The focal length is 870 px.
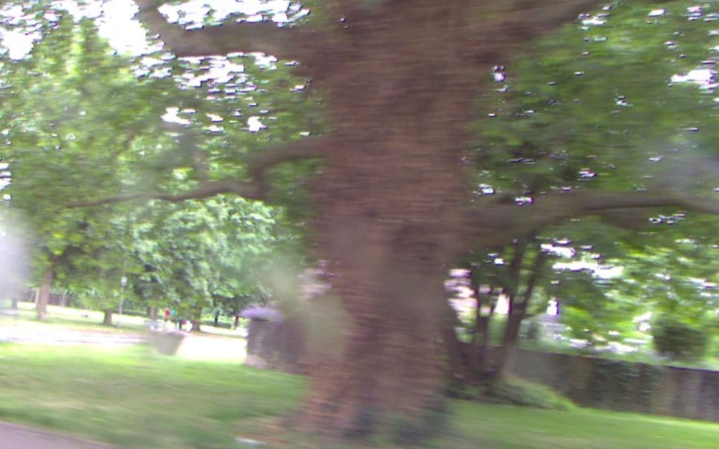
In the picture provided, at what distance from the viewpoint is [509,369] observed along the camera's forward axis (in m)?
23.3

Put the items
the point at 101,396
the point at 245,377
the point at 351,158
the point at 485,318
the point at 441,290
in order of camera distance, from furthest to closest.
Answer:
the point at 485,318
the point at 245,377
the point at 101,396
the point at 441,290
the point at 351,158

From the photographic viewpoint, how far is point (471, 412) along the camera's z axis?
18614 mm

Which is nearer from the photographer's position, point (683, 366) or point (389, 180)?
point (389, 180)

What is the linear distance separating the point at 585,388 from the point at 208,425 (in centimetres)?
1642

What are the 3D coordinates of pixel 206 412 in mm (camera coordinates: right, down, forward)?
(-1995, 2372, 11262)

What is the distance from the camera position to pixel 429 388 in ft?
31.3

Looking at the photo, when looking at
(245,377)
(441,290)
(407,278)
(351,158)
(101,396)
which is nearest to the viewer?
(351,158)

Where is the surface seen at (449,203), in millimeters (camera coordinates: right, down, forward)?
(837, -171, 8913)

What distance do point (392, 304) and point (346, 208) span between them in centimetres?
126

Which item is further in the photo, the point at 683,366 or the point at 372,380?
the point at 683,366

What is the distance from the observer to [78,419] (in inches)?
362

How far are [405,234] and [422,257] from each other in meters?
0.39

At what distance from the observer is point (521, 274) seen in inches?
891

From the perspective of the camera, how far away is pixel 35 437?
855 centimetres

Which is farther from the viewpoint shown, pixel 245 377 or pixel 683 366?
pixel 683 366

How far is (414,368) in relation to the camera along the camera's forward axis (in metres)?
9.52

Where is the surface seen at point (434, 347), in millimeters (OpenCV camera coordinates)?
(786, 1286, 9638)

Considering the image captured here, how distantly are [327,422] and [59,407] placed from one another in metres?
3.29

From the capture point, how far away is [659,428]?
758 inches

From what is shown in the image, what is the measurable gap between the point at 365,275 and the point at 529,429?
797 centimetres

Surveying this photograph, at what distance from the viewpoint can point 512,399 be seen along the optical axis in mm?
22291

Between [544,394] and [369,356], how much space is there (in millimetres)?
14395
